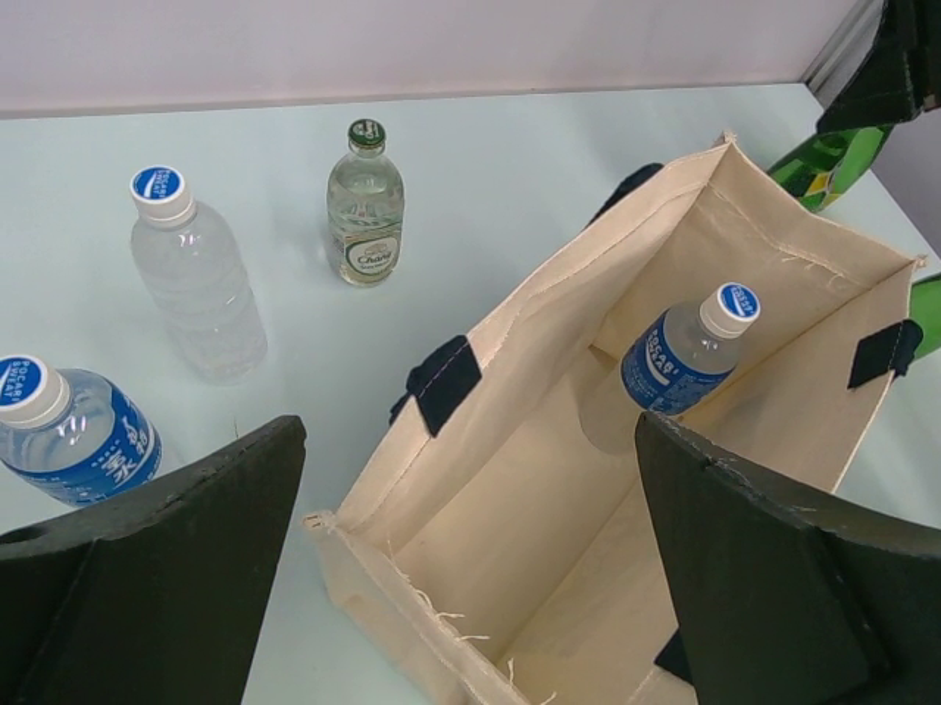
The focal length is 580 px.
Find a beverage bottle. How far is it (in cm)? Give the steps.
Pixel: (684, 356)
Edges: (641, 336), (702, 397)
Size in the image = √((702 − 641)² + (397 − 336)²) = 86 px
Actual size ≈ 6.0 cm
Depth = focal length × actual size / size in the image = 580 × 6.0 / 86 = 40.5 cm
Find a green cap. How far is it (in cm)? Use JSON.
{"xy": [368, 132], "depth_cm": 42.3}
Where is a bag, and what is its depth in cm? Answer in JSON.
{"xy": [488, 550], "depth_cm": 45.9}
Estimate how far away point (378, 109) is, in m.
0.678
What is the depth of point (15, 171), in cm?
54.8
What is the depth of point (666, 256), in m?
0.423
